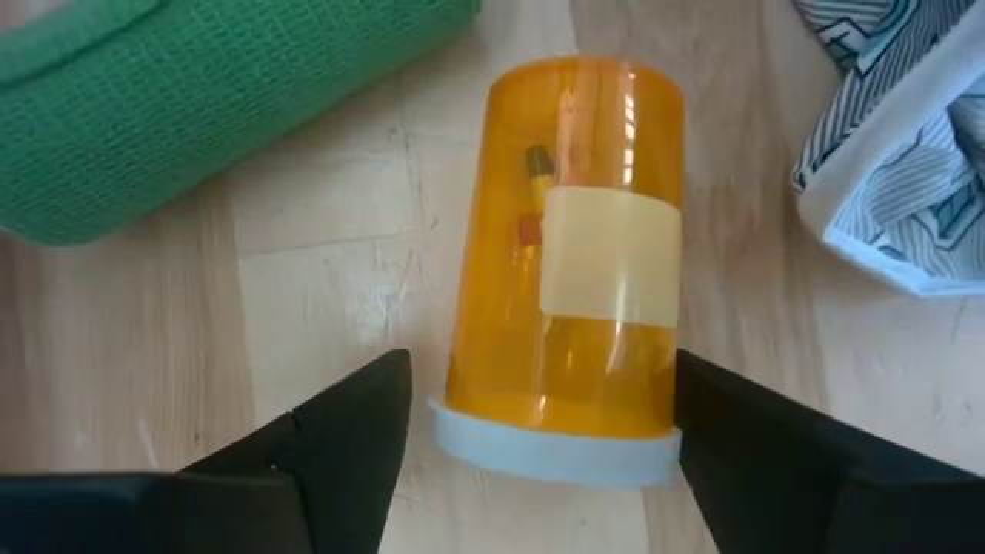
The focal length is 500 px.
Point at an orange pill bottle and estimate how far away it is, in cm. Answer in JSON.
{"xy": [568, 263], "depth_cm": 8.1}
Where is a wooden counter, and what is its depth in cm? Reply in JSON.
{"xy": [308, 308], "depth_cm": 12.1}
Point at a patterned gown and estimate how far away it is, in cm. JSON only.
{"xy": [902, 139], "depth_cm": 9.0}
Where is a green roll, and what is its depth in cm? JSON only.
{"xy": [202, 93], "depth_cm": 9.3}
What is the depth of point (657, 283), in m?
0.084
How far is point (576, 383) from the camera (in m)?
0.079
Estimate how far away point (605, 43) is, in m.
0.121
